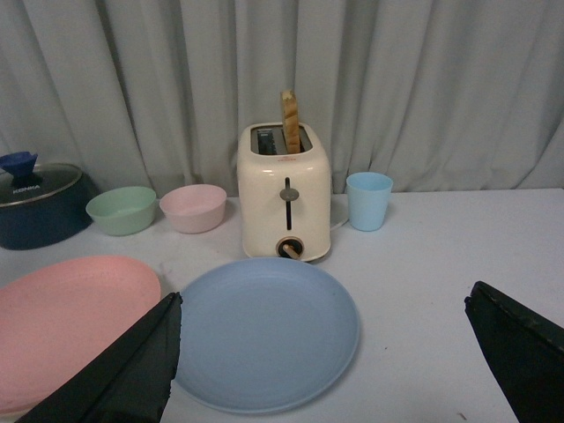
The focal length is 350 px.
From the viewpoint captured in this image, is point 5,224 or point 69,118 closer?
point 5,224

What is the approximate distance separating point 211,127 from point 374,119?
292mm

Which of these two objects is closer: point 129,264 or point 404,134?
point 129,264

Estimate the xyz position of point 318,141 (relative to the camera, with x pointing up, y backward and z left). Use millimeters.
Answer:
(113, -533, -55)

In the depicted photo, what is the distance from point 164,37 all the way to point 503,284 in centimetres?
62.4

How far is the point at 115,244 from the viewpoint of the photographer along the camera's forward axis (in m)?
0.60

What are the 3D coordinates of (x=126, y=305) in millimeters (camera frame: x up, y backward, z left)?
(-119, -463, 207)

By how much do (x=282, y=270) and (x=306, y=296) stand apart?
0.170ft

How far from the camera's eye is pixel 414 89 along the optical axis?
1.976 feet

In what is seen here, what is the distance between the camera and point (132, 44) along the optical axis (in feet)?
1.84

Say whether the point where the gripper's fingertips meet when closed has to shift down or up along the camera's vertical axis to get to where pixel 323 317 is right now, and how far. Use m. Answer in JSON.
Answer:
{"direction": "down", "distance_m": 0.104}

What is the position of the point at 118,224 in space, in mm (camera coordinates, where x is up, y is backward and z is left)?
(-15, -600, 281)

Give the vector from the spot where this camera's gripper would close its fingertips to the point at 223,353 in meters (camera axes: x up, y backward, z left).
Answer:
(-0.133, -0.293, 0.074)

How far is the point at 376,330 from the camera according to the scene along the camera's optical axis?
422 mm

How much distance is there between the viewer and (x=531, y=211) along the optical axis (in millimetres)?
653

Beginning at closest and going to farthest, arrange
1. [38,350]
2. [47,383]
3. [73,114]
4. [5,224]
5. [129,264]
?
[47,383]
[38,350]
[129,264]
[5,224]
[73,114]

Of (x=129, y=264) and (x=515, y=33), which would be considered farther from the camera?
(x=515, y=33)

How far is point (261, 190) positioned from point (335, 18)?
11.55 inches

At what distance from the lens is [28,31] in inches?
21.56

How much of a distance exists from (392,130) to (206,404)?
1.732 feet

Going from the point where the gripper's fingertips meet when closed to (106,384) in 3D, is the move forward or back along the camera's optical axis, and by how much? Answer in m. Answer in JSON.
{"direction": "back", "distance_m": 0.034}

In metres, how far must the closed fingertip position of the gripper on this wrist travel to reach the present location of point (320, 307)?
0.36

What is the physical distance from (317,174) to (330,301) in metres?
0.17

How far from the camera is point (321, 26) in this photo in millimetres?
532

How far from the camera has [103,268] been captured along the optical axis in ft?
1.69

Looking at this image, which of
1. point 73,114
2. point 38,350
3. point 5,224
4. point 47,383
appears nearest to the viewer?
point 47,383

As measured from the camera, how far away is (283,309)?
1.478ft
